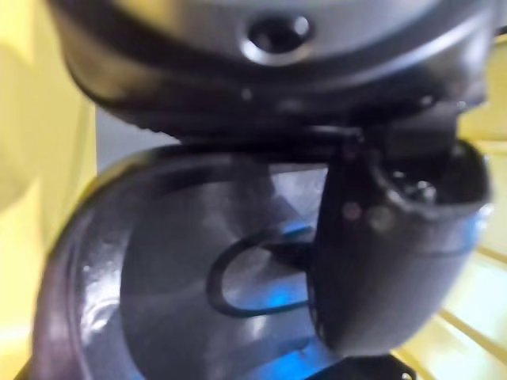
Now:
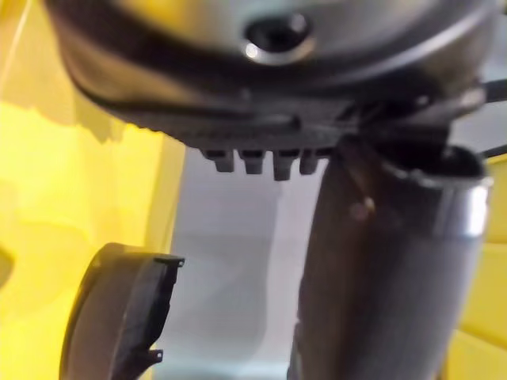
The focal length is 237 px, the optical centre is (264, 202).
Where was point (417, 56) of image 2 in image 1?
moved
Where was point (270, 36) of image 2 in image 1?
on the gripper
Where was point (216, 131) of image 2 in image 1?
on the gripper
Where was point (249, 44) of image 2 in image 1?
moved
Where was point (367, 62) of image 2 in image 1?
on the gripper
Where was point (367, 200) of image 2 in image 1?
moved
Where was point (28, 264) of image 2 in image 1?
out of view
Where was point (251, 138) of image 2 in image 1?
on the gripper
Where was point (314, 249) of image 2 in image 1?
on the gripper
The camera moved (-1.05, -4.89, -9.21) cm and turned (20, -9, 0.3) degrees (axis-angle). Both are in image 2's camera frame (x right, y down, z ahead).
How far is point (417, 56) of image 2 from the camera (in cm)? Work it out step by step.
Match in image 1: it moved, so can't triangulate
Depth by eye ≈ 4.2 cm
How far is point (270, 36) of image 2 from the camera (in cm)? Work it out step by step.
Match in image 1: it moves with the camera, so can't triangulate
Depth by eye ≈ 4.2 cm
